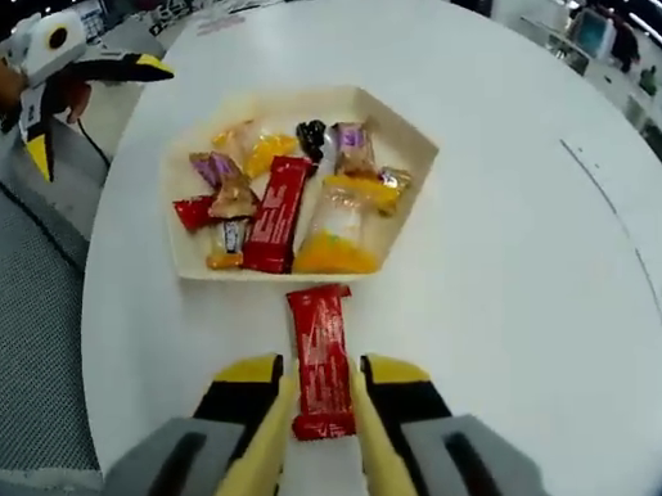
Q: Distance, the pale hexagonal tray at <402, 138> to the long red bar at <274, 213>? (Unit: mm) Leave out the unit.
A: 121
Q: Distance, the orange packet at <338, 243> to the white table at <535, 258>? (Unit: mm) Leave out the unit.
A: 160
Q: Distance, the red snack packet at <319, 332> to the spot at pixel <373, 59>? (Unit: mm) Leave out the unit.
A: 390
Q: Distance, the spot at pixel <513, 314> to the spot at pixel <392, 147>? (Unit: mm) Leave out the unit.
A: 162
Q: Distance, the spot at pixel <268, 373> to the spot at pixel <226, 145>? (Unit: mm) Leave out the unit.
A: 201
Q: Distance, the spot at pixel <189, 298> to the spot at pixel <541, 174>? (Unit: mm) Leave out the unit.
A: 344
